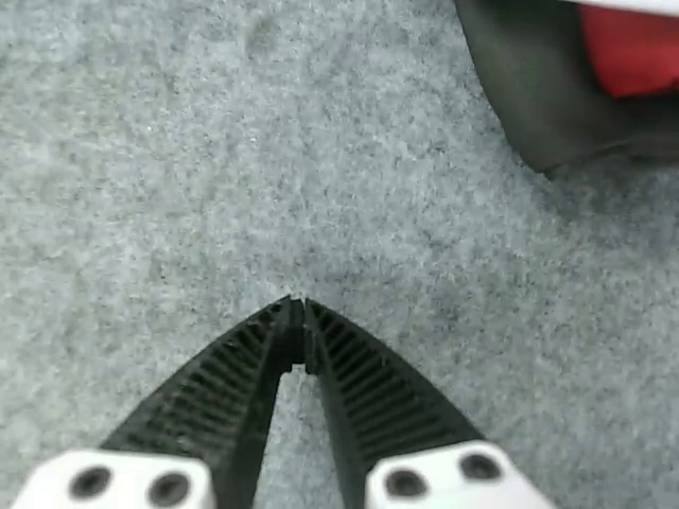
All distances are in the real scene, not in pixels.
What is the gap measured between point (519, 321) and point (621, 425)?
41mm

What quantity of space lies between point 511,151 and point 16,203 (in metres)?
0.149

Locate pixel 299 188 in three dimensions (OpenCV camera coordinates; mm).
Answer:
(-10, -18, 144)

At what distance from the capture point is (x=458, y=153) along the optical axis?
0.147 meters

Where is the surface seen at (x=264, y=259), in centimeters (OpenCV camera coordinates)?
(-2.0, 0.3, 14.2)

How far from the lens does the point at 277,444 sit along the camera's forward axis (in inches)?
5.39

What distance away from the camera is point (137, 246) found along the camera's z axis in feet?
0.465

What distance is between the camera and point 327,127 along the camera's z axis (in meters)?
0.146

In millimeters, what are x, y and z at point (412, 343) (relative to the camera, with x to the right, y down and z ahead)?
(23, 28, 141)

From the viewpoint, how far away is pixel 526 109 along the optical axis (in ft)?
0.428

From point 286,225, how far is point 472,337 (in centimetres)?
6.4

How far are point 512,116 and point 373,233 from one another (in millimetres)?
50

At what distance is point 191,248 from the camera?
14.2cm

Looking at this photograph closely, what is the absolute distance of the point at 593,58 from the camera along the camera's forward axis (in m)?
0.123

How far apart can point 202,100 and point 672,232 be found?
0.148 metres

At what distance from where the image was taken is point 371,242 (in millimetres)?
143

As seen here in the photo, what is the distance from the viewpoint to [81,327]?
139 mm

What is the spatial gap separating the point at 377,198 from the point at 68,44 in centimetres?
10.5
